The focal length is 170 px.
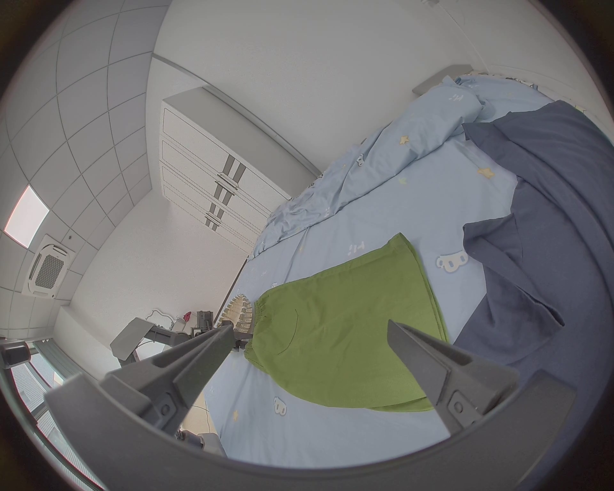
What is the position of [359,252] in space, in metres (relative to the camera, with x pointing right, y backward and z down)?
(0.128, -0.387, 0.016)

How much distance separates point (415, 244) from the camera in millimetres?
273

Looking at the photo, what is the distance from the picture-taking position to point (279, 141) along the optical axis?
1491mm

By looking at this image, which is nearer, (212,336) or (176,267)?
(212,336)

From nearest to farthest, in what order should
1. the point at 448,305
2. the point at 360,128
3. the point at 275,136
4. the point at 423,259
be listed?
the point at 448,305
the point at 423,259
the point at 360,128
the point at 275,136

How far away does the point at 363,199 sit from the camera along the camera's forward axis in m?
0.515

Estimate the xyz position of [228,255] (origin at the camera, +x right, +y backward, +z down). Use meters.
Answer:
(-1.311, -2.646, 0.167)

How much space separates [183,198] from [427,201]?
255.7 centimetres

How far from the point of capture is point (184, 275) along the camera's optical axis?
8.297 feet

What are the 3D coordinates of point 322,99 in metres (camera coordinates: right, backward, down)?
(0.130, -1.079, -1.194)

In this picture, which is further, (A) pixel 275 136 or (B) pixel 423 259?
(A) pixel 275 136

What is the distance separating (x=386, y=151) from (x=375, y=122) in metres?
1.005

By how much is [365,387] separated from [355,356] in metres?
0.052

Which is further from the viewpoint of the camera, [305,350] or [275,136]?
[275,136]

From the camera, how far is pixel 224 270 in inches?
105.72

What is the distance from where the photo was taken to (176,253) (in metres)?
2.443

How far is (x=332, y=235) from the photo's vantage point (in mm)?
542

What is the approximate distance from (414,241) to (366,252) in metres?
0.115

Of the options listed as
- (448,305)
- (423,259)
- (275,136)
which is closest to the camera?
(448,305)

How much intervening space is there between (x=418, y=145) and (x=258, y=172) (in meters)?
1.201

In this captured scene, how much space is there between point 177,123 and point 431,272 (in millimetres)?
1900

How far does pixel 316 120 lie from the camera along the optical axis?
124.2 cm

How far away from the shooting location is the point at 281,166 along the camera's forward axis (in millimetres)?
1443
